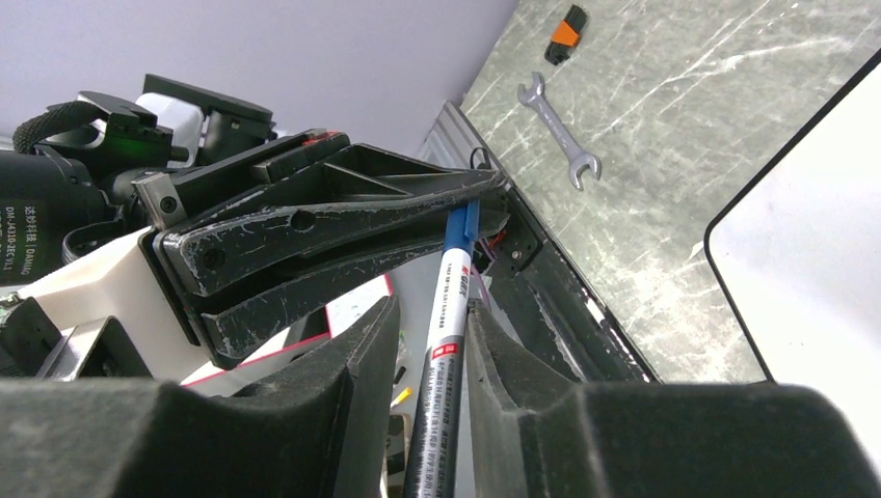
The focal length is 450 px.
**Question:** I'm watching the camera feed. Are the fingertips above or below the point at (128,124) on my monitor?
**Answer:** Below

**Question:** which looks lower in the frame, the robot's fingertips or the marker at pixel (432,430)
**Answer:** The marker at pixel (432,430)

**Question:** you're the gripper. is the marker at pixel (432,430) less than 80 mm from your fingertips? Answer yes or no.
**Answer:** Yes

